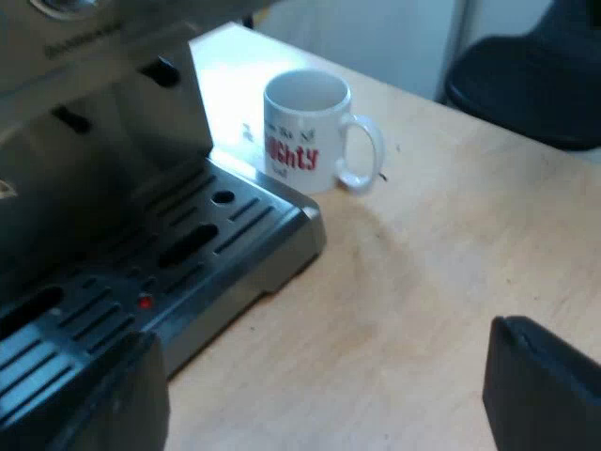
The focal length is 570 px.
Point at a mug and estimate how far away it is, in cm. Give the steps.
Pixel: (305, 132)
Opposite edges: (322, 69), (324, 190)
Span in pixels = √((324 − 322)² + (190 − 69)²) = 121 px
Actual span ≈ 11.4 cm
Distance from the camera = focal length × actual span ÷ span in pixels = 570 × 11.4 ÷ 121 = 53.7 cm
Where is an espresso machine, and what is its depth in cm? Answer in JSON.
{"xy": [103, 141], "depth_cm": 40.6}
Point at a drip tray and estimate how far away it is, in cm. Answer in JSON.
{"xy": [188, 244], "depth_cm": 42.5}
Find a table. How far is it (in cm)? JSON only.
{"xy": [423, 282], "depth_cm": 47.8}
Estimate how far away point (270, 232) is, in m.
0.432
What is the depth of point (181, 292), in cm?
38.8
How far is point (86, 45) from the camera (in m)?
0.244
